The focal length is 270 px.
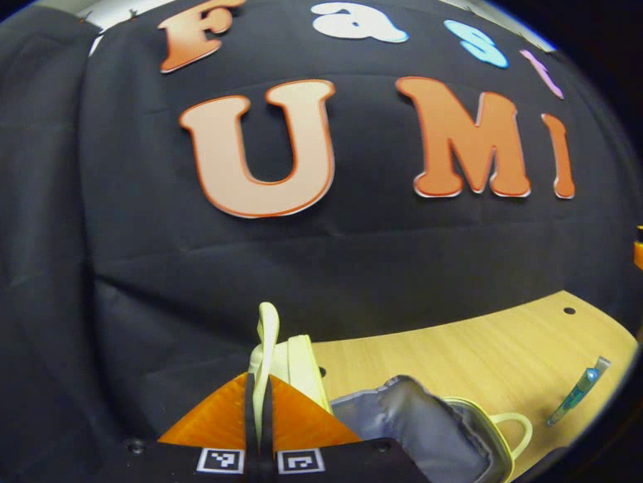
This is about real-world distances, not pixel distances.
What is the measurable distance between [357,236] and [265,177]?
0.244m

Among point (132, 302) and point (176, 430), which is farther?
point (132, 302)

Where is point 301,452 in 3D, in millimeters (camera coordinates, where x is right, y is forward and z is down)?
(-1, 60, 76)

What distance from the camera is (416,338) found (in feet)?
2.098

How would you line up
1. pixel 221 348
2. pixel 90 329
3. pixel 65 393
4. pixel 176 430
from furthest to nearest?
pixel 221 348
pixel 90 329
pixel 65 393
pixel 176 430

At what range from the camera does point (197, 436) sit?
0.063 m

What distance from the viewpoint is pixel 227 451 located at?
0.178 feet

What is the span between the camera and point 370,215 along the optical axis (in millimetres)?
576

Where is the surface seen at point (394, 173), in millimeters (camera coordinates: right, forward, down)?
(165, 553, -168)

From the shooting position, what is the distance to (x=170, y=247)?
539 millimetres

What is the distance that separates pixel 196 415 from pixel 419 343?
657 mm

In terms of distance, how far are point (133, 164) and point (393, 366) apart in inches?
31.73

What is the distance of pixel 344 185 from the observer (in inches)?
21.63

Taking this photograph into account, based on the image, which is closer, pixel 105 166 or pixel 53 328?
pixel 53 328

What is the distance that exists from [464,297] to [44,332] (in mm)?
1058

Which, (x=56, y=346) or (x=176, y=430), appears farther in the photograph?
(x=56, y=346)

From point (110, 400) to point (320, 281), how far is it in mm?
662

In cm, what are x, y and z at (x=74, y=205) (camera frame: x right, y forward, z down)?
(-56.5, 41.7, -11.5)

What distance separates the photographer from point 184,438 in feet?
0.194

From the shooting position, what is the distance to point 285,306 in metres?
0.617

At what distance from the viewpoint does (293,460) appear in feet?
0.181

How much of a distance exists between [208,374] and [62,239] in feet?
1.859

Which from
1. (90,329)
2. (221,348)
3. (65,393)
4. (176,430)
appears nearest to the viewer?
(176,430)
